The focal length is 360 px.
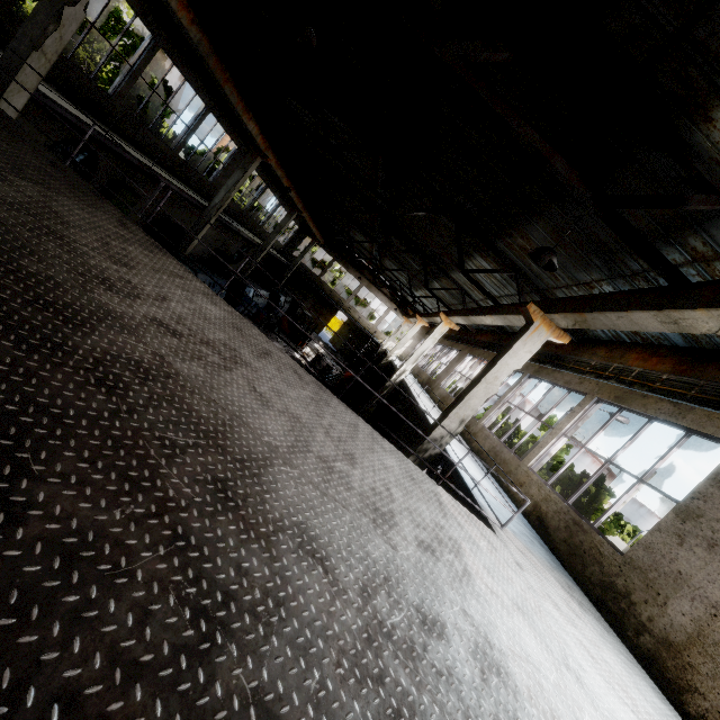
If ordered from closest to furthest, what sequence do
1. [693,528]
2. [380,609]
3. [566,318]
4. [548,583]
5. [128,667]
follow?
[128,667] → [380,609] → [548,583] → [693,528] → [566,318]

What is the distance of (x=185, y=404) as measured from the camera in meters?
2.13

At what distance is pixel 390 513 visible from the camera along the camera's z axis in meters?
3.02

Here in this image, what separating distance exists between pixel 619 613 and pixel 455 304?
19.4 m

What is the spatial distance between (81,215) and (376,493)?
387cm

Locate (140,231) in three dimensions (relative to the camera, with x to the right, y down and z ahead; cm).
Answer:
(-283, -166, 463)

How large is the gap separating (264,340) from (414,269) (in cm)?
2073

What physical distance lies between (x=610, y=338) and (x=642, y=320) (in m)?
6.44

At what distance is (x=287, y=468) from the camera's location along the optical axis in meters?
2.38

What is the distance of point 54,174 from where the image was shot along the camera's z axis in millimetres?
3959

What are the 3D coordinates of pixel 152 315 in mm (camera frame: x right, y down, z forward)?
(-1622, -347, 2812)

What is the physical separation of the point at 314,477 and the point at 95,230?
3.17 metres

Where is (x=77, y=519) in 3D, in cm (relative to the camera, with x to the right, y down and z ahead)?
(-90, 51, 115)

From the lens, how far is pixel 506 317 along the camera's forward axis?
10367 millimetres

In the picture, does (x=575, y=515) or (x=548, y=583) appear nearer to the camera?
(x=548, y=583)

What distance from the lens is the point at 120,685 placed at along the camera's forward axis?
899mm

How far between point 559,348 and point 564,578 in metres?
9.01

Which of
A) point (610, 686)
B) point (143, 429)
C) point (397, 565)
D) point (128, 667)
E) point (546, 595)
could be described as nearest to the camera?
point (128, 667)

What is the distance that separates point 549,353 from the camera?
13.2 meters

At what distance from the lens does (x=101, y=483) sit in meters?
1.32

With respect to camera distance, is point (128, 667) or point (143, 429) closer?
point (128, 667)

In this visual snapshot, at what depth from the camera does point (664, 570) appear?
18.0ft

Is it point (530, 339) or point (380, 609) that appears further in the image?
point (530, 339)
